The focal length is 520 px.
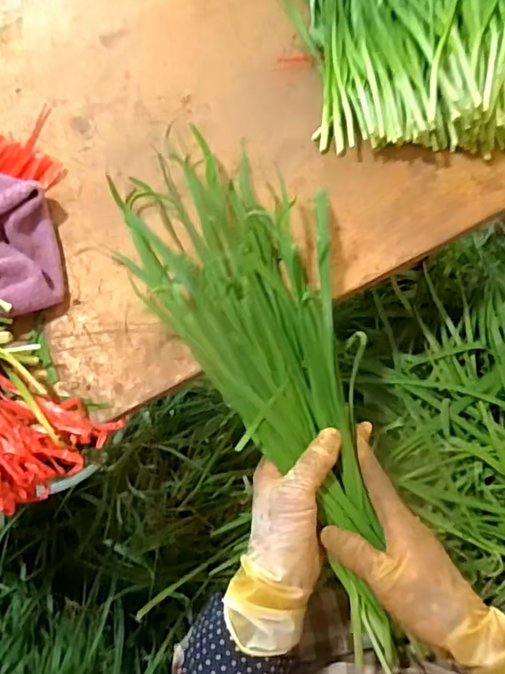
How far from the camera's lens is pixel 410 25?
0.462 metres

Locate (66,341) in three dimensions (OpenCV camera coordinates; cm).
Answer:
(-14.8, 0.4, 41.6)

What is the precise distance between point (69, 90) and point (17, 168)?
0.350ft

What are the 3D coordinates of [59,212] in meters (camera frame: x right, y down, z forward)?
(-0.167, -0.108, 0.456)

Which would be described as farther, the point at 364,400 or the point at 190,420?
the point at 190,420

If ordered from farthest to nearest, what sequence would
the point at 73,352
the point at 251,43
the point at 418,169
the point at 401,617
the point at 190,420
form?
the point at 190,420
the point at 251,43
the point at 418,169
the point at 73,352
the point at 401,617

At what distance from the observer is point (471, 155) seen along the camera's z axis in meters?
0.477

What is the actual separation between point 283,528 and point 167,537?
38.4 cm

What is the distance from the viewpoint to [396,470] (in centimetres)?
50.7

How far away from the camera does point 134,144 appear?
0.482 meters

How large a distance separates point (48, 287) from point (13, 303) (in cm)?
3.2

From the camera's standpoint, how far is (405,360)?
551mm

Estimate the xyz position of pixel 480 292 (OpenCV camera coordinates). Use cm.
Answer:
(25.1, -4.9, 57.9)

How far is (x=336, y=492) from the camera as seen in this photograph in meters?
0.383

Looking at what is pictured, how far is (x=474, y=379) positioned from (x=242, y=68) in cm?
39.0

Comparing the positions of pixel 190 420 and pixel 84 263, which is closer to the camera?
pixel 84 263

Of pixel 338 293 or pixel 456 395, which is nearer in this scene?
pixel 338 293

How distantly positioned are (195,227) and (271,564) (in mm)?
269

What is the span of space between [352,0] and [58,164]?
307 millimetres

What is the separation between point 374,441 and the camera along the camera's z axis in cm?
52.9

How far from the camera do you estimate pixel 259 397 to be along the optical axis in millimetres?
385

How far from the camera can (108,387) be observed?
404mm

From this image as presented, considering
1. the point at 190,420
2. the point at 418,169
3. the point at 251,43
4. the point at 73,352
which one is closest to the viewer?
the point at 73,352
